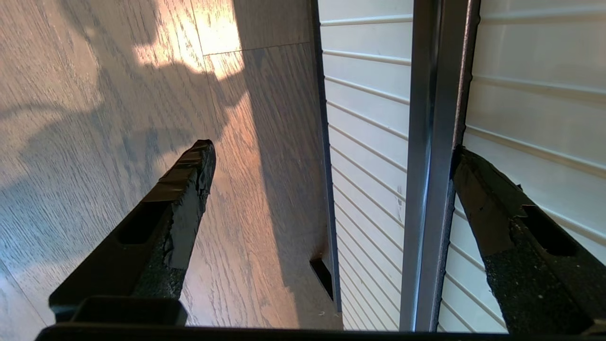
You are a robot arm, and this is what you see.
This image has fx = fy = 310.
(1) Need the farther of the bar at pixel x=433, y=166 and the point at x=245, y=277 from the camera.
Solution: the point at x=245, y=277
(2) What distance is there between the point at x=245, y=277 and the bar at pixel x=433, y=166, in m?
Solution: roughly 0.393 meters
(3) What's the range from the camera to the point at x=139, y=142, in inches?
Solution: roughly 13.2 inches
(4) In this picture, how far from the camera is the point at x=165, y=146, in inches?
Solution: roughly 13.7 inches
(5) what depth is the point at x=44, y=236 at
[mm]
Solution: roughly 340 millimeters
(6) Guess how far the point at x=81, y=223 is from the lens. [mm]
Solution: roughly 348 millimeters
